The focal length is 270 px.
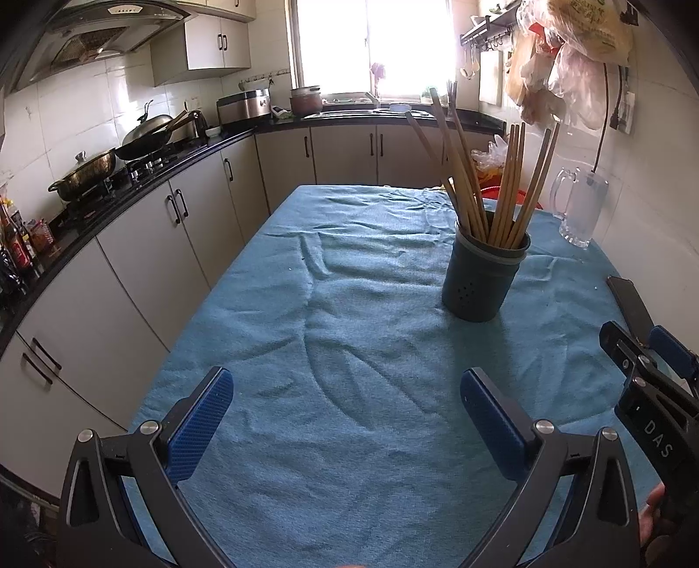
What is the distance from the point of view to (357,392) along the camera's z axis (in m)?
0.23

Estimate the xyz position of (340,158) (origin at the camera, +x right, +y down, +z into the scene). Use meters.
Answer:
(-0.039, -0.751, 1.397)

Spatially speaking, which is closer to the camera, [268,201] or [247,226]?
[247,226]

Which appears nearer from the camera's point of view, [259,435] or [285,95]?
[259,435]

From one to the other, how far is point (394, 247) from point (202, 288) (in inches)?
41.48

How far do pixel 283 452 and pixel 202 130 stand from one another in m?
1.86

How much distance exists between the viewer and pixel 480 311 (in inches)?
10.47

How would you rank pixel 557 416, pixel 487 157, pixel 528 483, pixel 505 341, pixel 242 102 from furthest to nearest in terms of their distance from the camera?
pixel 242 102 > pixel 487 157 > pixel 505 341 > pixel 557 416 > pixel 528 483

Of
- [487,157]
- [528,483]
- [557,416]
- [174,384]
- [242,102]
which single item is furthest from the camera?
[242,102]

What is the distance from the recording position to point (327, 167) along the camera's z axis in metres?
1.45

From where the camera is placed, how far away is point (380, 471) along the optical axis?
0.17 metres

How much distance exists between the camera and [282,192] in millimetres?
1607

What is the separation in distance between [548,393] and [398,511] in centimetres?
18.5

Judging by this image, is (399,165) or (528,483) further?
(399,165)

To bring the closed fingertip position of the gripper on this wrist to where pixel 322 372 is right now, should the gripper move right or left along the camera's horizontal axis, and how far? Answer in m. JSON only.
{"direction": "left", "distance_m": 0.023}

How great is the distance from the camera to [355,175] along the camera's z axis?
4.781ft

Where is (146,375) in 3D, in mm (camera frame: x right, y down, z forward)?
(-764, 320, 770)

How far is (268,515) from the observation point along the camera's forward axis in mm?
142

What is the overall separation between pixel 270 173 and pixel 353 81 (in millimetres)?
968

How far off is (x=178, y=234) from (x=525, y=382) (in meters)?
1.17

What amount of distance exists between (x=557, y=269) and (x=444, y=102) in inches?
70.20

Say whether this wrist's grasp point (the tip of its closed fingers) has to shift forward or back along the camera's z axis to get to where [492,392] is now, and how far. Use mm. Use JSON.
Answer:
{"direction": "back", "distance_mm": 45}

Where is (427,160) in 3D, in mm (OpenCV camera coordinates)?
(436, -718, 1311)

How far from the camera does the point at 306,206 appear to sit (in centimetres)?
50.3

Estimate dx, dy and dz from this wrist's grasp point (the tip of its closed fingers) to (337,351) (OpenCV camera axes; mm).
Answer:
(-10, 24, 129)

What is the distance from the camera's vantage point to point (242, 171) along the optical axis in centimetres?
132.3

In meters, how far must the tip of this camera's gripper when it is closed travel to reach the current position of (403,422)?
0.11
